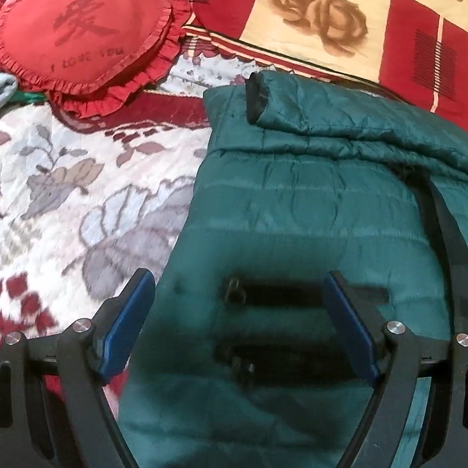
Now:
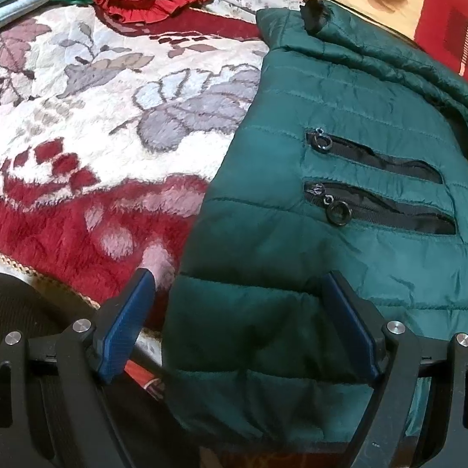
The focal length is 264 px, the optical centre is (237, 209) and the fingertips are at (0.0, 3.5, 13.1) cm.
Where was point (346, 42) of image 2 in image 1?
[288, 128]
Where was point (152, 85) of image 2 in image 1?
[96, 212]
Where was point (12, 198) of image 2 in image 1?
out of view
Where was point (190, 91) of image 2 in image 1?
[127, 222]
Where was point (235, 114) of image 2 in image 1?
[162, 255]
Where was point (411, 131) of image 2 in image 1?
[359, 237]
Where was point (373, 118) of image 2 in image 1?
[310, 234]
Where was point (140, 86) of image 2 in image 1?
[85, 213]
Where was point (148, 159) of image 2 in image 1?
[92, 305]
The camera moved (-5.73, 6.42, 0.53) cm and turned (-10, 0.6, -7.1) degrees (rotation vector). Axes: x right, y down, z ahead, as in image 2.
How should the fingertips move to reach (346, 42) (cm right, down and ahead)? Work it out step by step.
Match in image 1: (288, 128)
Lens distortion: too large to triangulate
Depth ≈ 22.4 cm
Right of the camera ≈ 11.6 cm
Down from the camera ≈ -17.9 cm
Offset = (right, down, depth) - fingertips = (11.6, -17.9, 22.4) - (0.0, 3.5, 13.1) = (11.6, -21.4, 9.3) cm
Between the fingers? no
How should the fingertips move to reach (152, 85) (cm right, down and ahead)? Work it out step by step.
Match in image 1: (96, 212)
Lens distortion: too large to triangulate
Depth ≈ 22.4 cm
Right of the camera ≈ -8.2 cm
Down from the camera ≈ -12.0 cm
Offset = (right, down, depth) - fingertips = (-8.2, -12.0, 22.4) - (0.0, 3.5, 13.1) = (-8.2, -15.5, 9.3) cm
Between the fingers? no
